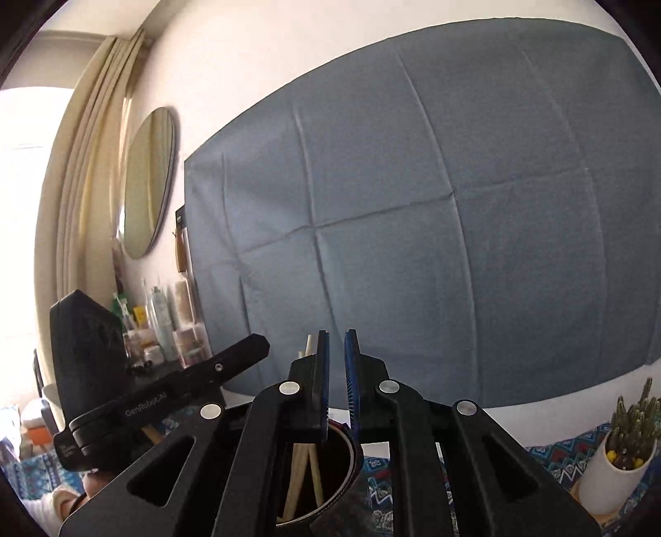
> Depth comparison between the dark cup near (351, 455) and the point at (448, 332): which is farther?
point at (448, 332)
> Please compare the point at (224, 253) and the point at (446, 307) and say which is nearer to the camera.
point at (446, 307)
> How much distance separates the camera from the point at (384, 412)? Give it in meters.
0.070
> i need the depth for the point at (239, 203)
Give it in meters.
0.459
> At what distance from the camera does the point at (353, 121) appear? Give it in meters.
0.332
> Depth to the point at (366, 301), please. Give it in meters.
0.351
